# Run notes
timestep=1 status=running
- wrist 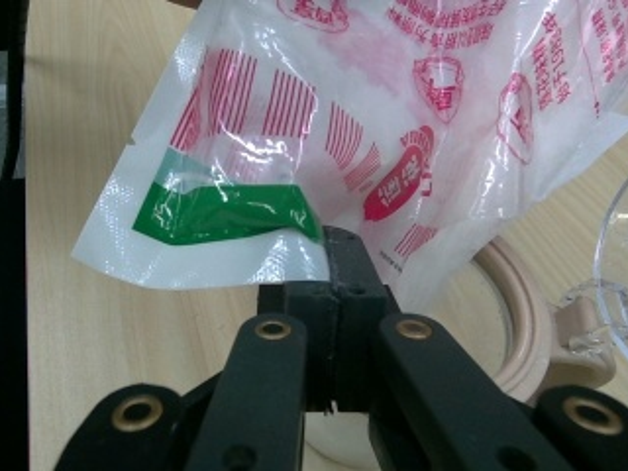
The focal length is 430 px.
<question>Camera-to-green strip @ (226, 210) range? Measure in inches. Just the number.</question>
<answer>3.7</answer>
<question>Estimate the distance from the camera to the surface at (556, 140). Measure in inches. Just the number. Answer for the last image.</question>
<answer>5.3</answer>
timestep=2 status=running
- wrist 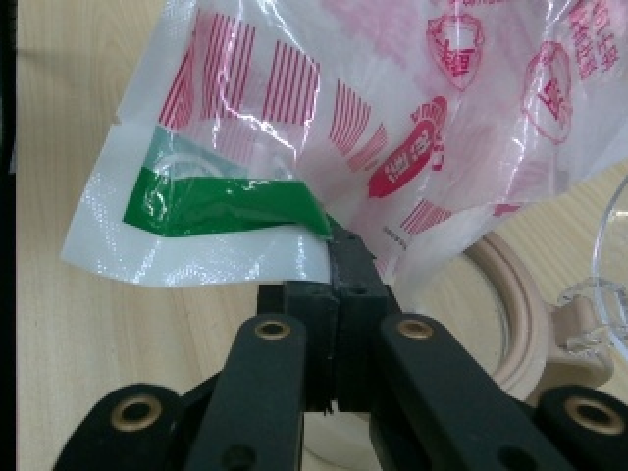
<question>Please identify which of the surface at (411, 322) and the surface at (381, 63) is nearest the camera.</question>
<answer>surface at (411, 322)</answer>
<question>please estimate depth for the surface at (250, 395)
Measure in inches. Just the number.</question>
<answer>2.3</answer>
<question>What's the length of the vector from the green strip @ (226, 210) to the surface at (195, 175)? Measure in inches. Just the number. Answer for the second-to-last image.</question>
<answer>0.4</answer>
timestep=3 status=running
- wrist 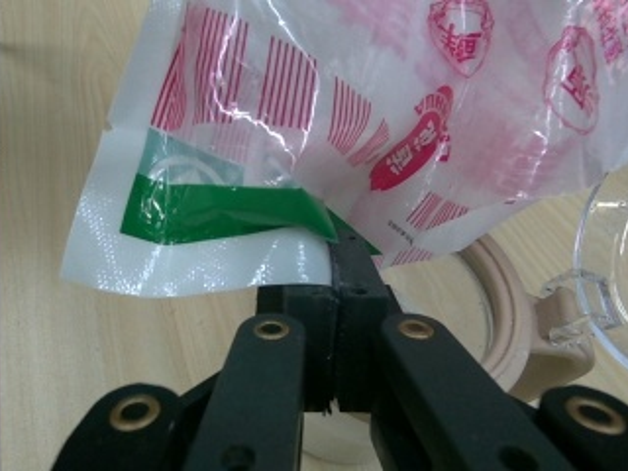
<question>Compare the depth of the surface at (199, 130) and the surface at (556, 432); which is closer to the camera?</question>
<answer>surface at (556, 432)</answer>
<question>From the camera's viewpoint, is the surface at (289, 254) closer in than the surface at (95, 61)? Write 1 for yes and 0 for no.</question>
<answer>1</answer>
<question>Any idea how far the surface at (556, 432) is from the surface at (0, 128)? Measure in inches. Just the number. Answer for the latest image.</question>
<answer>12.6</answer>
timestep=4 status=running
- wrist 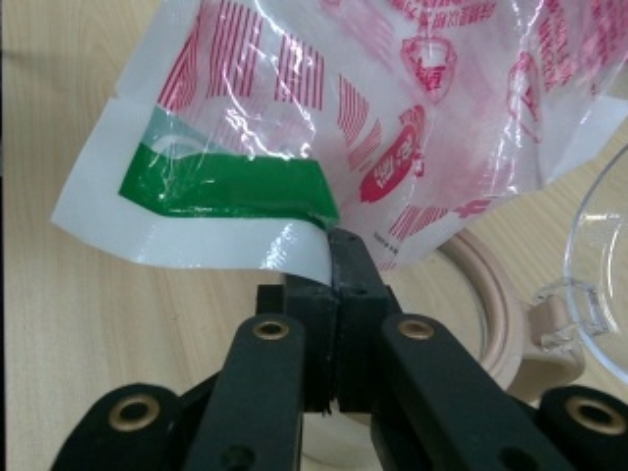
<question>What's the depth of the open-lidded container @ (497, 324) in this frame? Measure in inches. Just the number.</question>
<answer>5.6</answer>
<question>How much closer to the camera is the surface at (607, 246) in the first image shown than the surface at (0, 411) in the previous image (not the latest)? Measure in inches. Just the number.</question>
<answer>1.4</answer>
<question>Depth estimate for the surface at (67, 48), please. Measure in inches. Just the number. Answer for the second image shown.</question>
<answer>12.6</answer>
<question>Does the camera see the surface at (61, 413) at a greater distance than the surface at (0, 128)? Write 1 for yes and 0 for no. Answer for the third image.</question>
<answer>0</answer>
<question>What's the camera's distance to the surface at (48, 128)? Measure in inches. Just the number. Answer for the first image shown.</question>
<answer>10.8</answer>
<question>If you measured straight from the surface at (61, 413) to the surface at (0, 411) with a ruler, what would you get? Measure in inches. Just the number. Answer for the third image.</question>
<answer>1.0</answer>
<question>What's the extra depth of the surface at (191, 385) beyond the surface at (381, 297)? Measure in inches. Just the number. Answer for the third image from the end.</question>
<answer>4.4</answer>
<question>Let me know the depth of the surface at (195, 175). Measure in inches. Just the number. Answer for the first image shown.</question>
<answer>3.8</answer>
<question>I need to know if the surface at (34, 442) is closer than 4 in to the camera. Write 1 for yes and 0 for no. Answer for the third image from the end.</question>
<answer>0</answer>
